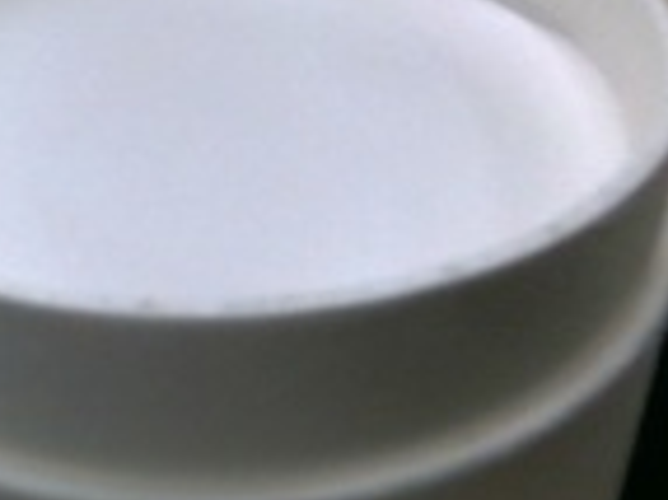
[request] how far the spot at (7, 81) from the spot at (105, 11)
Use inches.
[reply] 0.5 in
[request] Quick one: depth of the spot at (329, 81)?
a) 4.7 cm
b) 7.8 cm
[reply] b)
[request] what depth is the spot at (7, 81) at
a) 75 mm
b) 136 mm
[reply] a)
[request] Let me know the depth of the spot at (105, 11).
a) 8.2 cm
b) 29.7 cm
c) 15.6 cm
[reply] a)
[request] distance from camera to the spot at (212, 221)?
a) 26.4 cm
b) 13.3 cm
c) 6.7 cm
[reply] c)
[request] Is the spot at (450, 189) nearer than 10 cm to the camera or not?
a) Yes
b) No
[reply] a)
